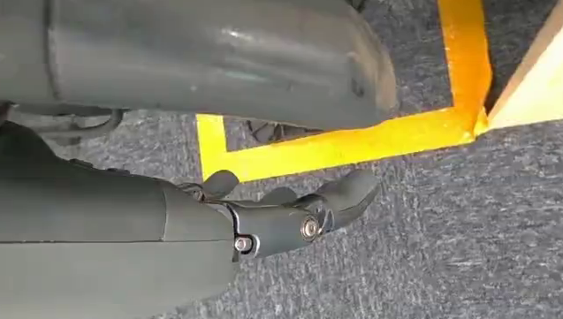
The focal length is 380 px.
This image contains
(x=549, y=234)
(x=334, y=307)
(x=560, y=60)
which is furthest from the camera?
(x=334, y=307)

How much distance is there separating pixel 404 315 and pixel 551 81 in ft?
1.347

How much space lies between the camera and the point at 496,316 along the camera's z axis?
545 millimetres

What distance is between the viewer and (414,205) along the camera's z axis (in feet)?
1.950

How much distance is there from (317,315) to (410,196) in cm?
25.1

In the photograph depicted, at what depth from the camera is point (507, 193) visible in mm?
547

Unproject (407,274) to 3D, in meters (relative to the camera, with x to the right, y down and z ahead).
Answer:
(0.194, 0.176, 0.592)

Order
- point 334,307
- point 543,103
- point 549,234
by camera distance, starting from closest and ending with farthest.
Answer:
point 543,103, point 549,234, point 334,307

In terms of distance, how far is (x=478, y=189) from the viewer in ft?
1.841

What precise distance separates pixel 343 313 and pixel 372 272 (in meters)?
0.084

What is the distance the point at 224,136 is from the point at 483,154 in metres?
0.437

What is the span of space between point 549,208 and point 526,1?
29.9cm

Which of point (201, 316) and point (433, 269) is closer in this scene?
point (433, 269)

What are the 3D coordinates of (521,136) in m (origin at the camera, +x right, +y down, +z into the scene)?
(0.341, -0.033, 0.544)

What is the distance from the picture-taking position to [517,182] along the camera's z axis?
0.543 m

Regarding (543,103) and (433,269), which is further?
(433,269)

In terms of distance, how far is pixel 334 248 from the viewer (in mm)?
638

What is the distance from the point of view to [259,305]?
26.85 inches

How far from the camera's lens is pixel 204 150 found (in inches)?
29.14

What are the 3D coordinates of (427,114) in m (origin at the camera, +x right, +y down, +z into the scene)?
(0.226, -0.070, 0.594)

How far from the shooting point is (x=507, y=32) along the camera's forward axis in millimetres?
557

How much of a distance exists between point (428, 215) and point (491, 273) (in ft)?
0.379
